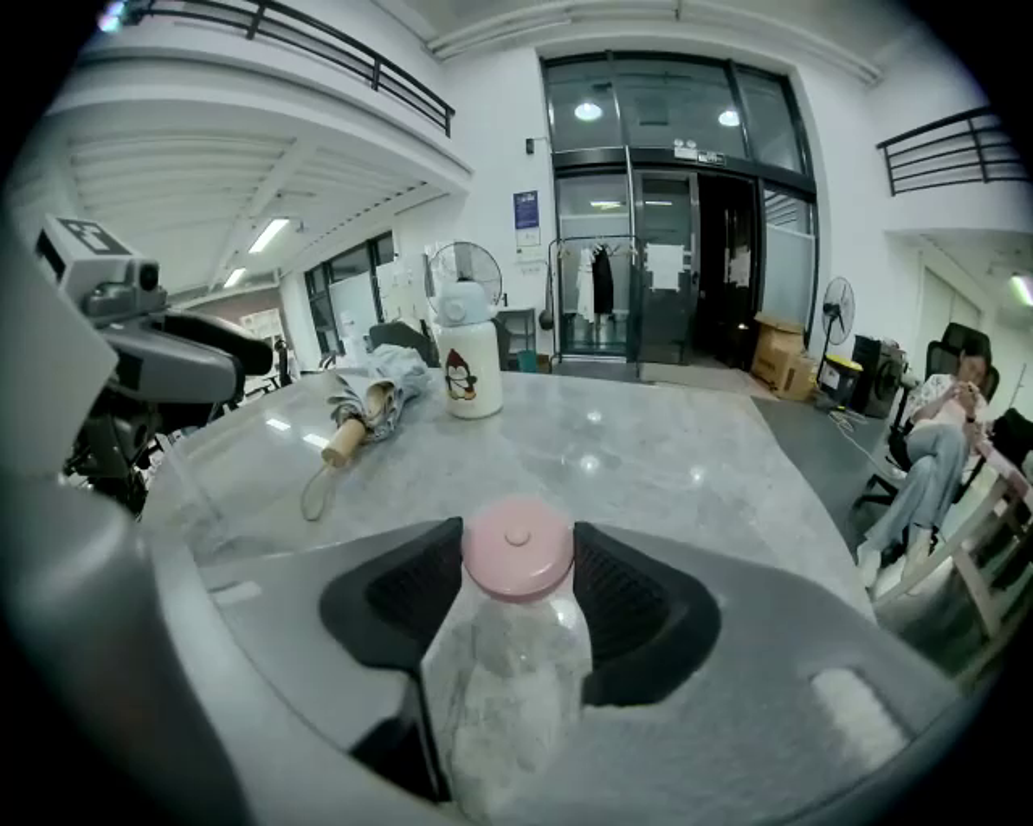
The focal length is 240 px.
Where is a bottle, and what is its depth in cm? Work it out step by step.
Location: (468, 339)
Opposite edges: (462, 281), (474, 416)
Size in the image = √((474 - 462)² + (416 - 281)²) = 136 px
Physical size ≈ 18.0 cm
Depth = focal length × physical size / size in the image = 240 × 18.0 / 136 = 31.8 cm
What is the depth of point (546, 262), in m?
2.62
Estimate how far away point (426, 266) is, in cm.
272.0
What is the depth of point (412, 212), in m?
2.83
